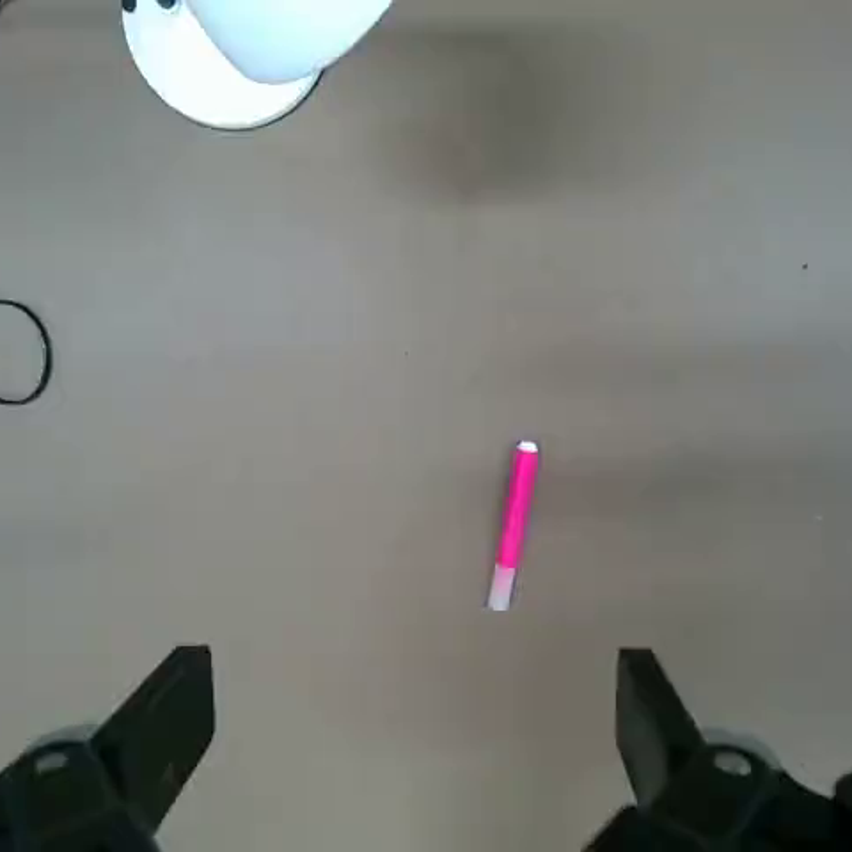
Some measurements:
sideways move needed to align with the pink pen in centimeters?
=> Right: 4.5 centimeters
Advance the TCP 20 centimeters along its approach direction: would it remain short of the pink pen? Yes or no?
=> Yes
